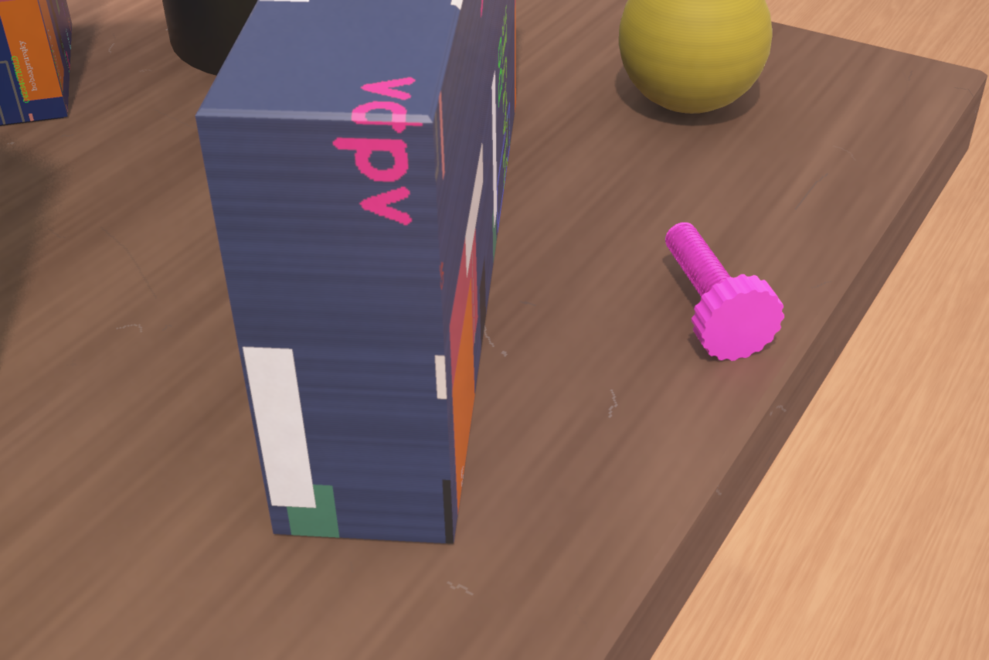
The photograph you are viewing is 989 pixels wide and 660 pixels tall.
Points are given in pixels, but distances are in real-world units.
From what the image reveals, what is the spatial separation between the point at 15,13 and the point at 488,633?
226 mm

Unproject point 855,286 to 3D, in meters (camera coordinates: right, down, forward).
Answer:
(0.089, -0.011, 0.303)

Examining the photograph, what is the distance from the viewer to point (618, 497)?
0.241 meters

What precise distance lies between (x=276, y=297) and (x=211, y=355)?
0.277 ft

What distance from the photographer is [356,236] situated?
18.8 centimetres

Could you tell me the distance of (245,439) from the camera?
255mm

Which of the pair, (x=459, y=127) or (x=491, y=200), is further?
(x=491, y=200)

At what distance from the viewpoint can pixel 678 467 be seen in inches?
9.72

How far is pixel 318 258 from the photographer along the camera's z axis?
0.192 m

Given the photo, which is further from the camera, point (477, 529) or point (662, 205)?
point (662, 205)

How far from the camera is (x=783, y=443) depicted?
0.290 metres

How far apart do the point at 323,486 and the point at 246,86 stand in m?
0.077

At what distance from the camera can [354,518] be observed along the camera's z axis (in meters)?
0.229

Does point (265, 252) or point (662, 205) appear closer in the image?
point (265, 252)

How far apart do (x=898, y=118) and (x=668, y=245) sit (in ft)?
0.347

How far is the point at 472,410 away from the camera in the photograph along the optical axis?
0.259 m

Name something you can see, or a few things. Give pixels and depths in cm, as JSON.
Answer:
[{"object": "bolt", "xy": [725, 301], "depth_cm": 26.0}]

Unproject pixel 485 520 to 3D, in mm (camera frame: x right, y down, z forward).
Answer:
(-2, 37, 237)
